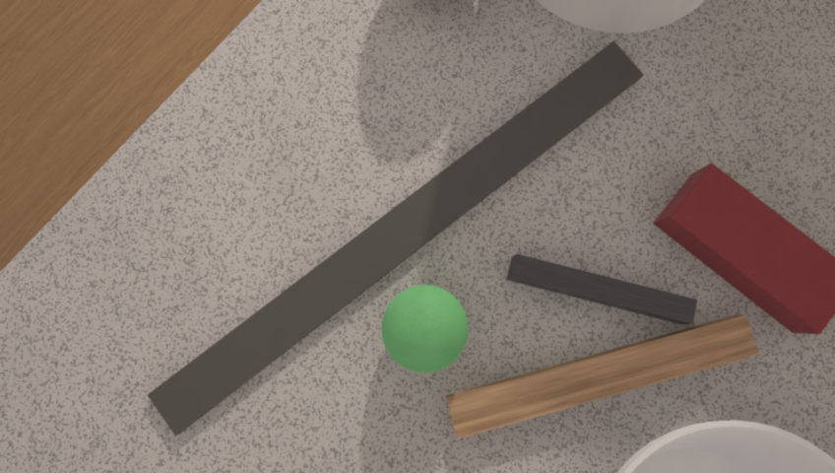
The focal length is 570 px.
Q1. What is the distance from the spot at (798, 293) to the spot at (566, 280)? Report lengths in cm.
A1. About 11 centimetres

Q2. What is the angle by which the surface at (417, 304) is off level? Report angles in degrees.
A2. About 35°

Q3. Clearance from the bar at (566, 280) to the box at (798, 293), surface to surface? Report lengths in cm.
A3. About 2 centimetres

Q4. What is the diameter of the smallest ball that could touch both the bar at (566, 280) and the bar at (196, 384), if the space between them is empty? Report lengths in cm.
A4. About 3 centimetres

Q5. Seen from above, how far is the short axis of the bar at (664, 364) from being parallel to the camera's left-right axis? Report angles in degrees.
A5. About 75°

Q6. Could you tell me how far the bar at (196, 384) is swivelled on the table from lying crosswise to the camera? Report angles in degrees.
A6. About 38°

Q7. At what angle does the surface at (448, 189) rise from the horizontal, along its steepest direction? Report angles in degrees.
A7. About 0°

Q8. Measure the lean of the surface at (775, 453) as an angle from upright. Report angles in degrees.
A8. About 23°

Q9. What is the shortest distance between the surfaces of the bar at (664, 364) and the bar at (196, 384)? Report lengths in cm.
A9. About 6 centimetres

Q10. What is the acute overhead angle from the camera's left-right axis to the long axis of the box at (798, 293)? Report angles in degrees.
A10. About 40°

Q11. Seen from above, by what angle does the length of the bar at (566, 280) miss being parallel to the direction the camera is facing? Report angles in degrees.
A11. About 76°

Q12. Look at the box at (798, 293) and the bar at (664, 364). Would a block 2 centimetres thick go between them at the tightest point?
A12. No

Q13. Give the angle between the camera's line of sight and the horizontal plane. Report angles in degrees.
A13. About 82°

